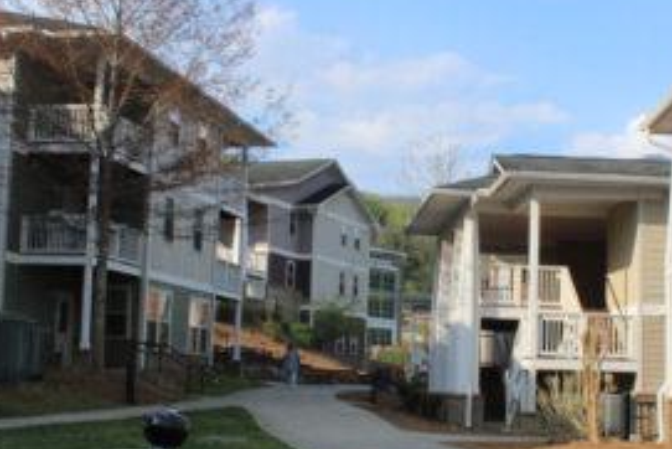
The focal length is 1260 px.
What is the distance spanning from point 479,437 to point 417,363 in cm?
2015

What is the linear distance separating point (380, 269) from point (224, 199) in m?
37.9

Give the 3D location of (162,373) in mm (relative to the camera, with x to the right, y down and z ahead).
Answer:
(-4932, 4264, 36383)

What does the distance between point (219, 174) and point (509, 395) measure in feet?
31.8

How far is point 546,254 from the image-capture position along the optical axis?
3402cm

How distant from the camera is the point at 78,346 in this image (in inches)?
1414

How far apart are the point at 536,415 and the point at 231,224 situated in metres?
25.8

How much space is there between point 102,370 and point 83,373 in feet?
2.56

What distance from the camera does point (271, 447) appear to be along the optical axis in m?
18.4

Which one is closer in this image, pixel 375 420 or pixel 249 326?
pixel 375 420

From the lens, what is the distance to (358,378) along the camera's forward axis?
54.4 metres

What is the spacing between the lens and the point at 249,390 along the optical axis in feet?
131

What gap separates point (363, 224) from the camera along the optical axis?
70.8 metres

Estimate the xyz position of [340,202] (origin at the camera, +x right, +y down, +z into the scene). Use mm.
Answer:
(294, -1175, 67063)

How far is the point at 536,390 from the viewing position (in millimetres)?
26131

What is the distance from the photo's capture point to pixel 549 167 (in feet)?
86.4

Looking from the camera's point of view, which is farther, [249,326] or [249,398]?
[249,326]

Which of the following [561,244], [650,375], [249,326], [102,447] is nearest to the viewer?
[102,447]

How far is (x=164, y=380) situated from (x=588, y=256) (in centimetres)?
1227

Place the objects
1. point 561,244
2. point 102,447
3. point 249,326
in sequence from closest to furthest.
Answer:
point 102,447 < point 561,244 < point 249,326

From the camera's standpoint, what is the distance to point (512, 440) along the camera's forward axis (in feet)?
77.4

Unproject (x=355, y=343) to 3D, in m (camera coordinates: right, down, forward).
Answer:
(1.00, 5.90, 62.20)

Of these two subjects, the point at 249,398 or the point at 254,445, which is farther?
the point at 249,398
